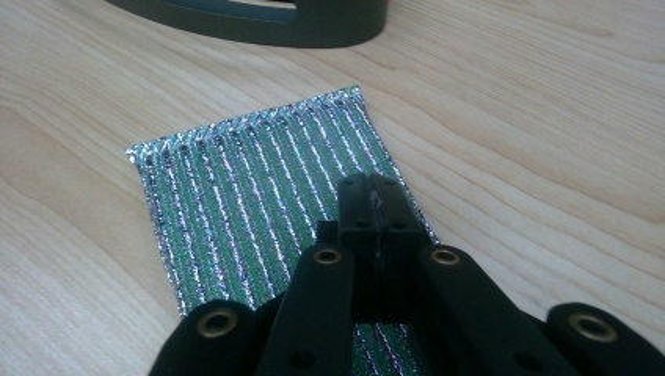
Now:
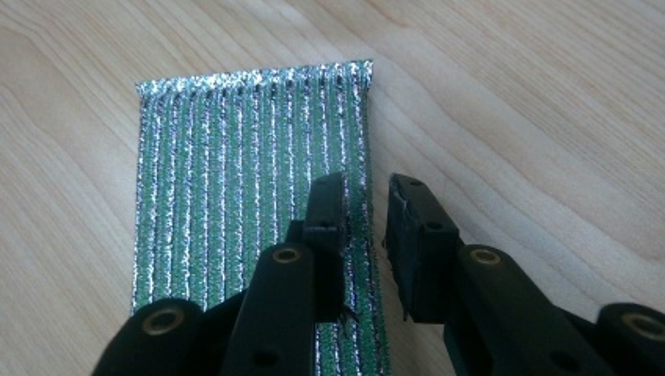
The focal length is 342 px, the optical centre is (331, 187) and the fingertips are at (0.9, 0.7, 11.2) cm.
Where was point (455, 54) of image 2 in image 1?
[442, 85]
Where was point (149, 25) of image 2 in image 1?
[152, 87]
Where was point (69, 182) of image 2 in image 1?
[66, 248]
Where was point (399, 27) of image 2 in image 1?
[390, 70]
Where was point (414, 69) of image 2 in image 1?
[412, 99]
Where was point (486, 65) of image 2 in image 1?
[470, 91]
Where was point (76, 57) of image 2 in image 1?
[69, 121]
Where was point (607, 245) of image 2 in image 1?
[622, 217]
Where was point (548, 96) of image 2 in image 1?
[525, 108]
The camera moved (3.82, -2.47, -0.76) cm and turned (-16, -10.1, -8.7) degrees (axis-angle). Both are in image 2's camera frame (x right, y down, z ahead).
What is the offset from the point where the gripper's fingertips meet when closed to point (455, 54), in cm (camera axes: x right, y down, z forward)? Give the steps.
In image 1: (442, 85)
Lens distortion: small
With the camera's turn undone = (442, 85) rotated by (16, 10.1, 8.7) degrees = (561, -18)
Disparity in x = 561 - 455 = 106 px
Pixels from centre = 561 - 331 = 230 px
Depth = (focal length * move right - pixels from centre * move ahead) / disparity = (342 * 3.82 - 230 * (-0.76)) / 106 = (1306.44 - (-174.8)) / 106 = 1481.24 / 106 = 14.0 cm
Right of the camera = (x - centre x) * depth / focal length = (455 - 331) * 14.0 / 342 = 5.1 cm
Down from the camera = (y - centre y) * depth / focal length = (54 - 187) * 14.0 / 342 = -5.4 cm
Offset = (right, down, depth) - fingertips = (5.1, -5.4, 14.0) - (0.9, 0.7, 11.2) = (4.2, -6.1, 2.8) cm
Between the fingers? no
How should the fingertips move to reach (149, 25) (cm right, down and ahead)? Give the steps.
In image 1: (152, 87)
Lens distortion: small
With the camera's turn undone = (152, 87) rotated by (16, 10.1, 8.7) degrees = (229, -41)
Disparity in x = 229 - 149 = 80 px
Pixels from centre = 229 - 331 = -102 px
Depth = (focal length * move right - pixels from centre * move ahead) / disparity = (342 * 3.82 - (-102) * (-0.76)) / 80 = (1306.44 - 77.52) / 80 = 1228.92 / 80 = 15.4 cm
Right of the camera = (x - centre x) * depth / focal length = (149 - 331) * 15.4 / 342 = -8.2 cm
Down from the camera = (y - centre y) * depth / focal length = (25 - 187) * 15.4 / 342 = -7.3 cm
Offset = (right, down, depth) - fingertips = (-8.2, -7.3, 15.4) - (0.9, 0.7, 11.2) = (-9.1, -8.0, 4.2) cm
Between the fingers? no
